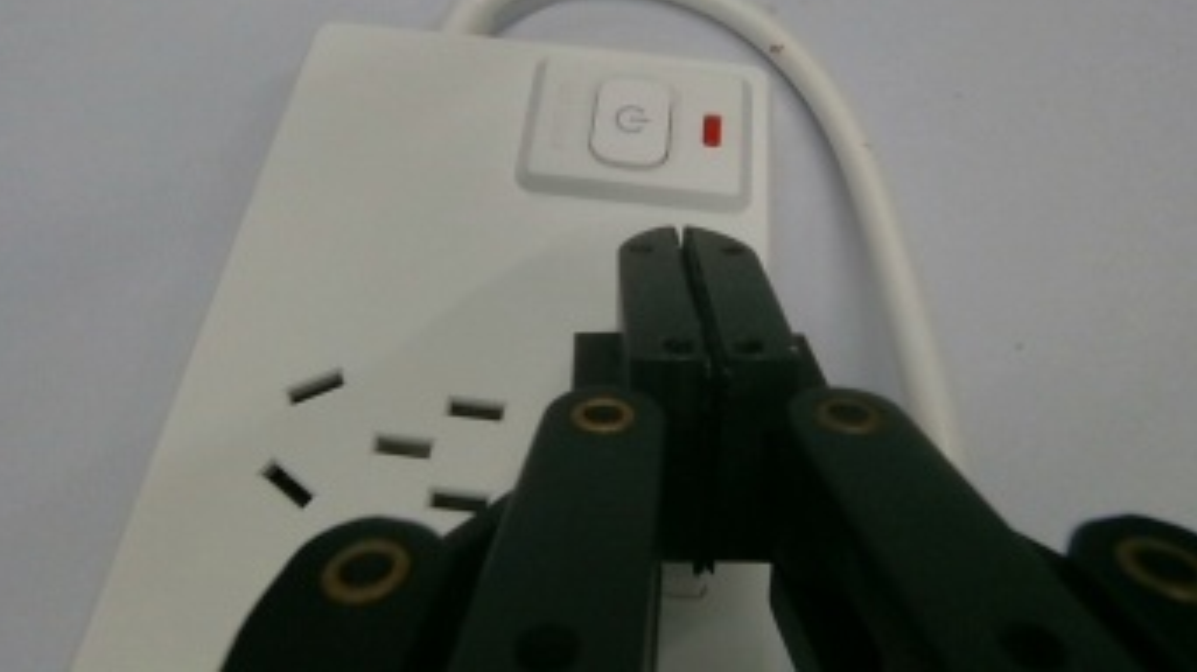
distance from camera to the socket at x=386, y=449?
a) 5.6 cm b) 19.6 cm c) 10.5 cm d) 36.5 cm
c
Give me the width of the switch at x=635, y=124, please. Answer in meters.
0.012 m
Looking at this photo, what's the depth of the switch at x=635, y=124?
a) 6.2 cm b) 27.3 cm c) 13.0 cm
c
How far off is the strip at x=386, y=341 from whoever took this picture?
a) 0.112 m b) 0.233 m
a
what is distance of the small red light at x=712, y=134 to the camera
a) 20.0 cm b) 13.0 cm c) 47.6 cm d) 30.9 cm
b
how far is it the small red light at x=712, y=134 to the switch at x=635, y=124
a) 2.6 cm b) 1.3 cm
b
